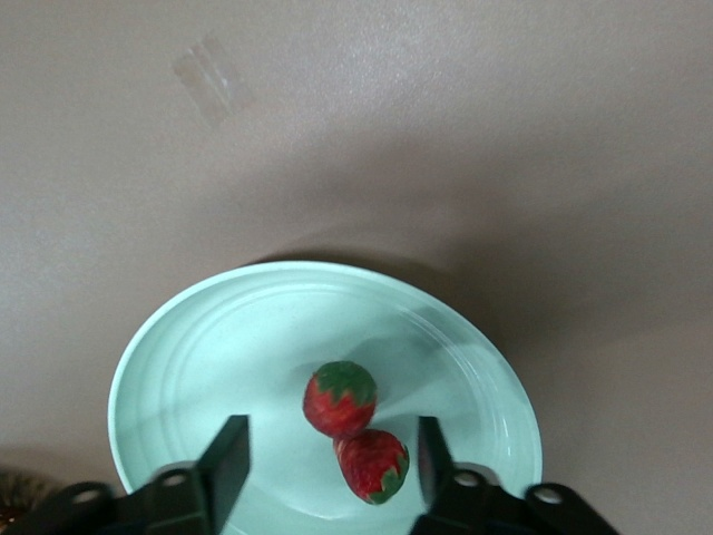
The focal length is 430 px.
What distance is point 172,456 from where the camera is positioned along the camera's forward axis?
0.223 m

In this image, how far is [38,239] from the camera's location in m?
0.203

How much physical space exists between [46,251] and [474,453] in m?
0.226

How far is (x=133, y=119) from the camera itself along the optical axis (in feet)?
0.586

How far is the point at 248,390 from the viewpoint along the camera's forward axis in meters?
0.212

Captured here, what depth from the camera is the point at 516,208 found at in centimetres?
17.3

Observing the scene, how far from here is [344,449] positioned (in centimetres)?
20.0

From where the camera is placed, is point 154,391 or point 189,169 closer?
point 189,169

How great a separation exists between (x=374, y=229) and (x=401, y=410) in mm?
88

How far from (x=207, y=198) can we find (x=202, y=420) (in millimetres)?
115

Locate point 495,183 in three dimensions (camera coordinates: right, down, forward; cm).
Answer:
(5.3, -3.5, 17.1)

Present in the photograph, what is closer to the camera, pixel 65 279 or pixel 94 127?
pixel 94 127

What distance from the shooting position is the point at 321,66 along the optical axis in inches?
6.44

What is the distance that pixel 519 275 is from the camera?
0.182 meters

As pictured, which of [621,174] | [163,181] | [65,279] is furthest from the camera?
[65,279]

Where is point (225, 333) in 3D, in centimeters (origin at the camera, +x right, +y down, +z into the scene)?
(-6.3, 2.9, 20.1)

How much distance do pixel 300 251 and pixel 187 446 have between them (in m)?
0.124

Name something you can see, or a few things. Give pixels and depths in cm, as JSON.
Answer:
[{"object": "pale green plate", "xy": [201, 334], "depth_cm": 20.1}]
